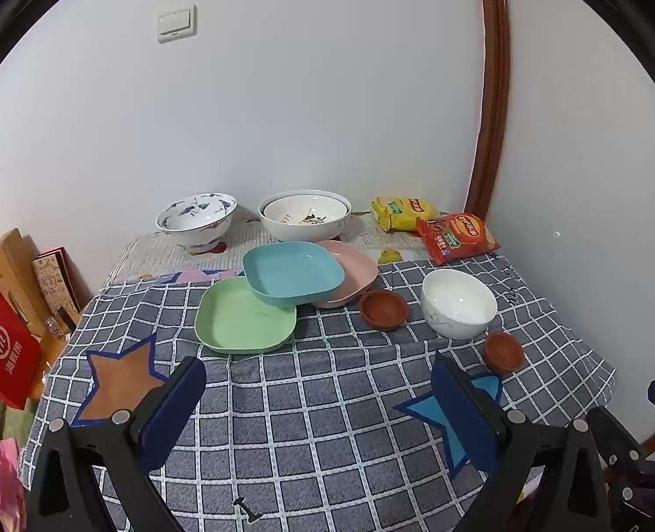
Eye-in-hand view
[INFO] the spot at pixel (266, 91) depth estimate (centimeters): 50.1
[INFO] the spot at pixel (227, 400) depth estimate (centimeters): 26.2
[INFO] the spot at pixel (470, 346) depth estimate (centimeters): 34.7
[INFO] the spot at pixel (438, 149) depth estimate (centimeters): 65.9
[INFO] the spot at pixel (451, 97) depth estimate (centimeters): 57.5
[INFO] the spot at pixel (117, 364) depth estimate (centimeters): 26.5
